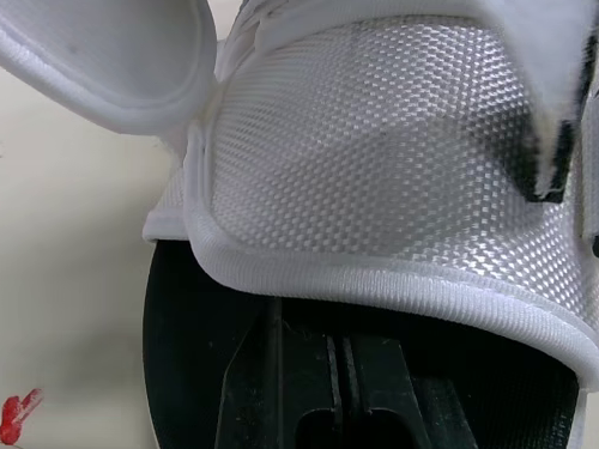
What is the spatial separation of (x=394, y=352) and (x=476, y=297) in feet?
0.044

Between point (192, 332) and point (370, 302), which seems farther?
point (192, 332)

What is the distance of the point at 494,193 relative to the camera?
0.228ft

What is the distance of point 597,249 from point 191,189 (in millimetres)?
72

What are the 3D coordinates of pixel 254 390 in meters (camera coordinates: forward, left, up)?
(0.060, 0.006, -0.021)

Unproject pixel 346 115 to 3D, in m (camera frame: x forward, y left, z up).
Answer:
(0.076, -0.007, 0.017)

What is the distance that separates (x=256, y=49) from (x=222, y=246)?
0.045 metres

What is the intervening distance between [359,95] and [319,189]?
0.058ft

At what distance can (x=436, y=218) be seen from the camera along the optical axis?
67 millimetres

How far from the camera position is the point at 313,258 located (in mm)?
67

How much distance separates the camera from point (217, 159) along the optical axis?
3.48 inches

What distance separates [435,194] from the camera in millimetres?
68

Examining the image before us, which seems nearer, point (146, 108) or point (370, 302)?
point (370, 302)

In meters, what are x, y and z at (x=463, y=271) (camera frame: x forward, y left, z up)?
(0.064, -0.022, -0.006)

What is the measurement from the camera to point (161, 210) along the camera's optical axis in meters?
0.112

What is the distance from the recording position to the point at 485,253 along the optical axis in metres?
0.066

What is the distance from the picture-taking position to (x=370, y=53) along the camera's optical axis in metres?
0.080

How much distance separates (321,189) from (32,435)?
98 millimetres

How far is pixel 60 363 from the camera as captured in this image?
121mm

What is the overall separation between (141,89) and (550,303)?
0.253ft
